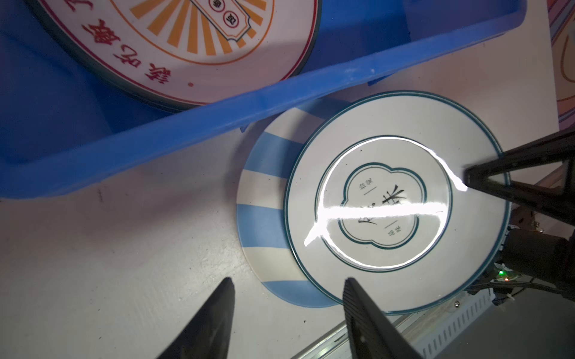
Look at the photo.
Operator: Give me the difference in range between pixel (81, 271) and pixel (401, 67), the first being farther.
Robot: 2.5 centimetres
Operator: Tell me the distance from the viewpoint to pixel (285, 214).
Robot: 18.5 centimetres
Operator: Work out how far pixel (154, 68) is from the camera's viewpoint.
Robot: 14.0 centimetres
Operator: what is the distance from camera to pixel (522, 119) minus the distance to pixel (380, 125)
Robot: 18.0 centimetres
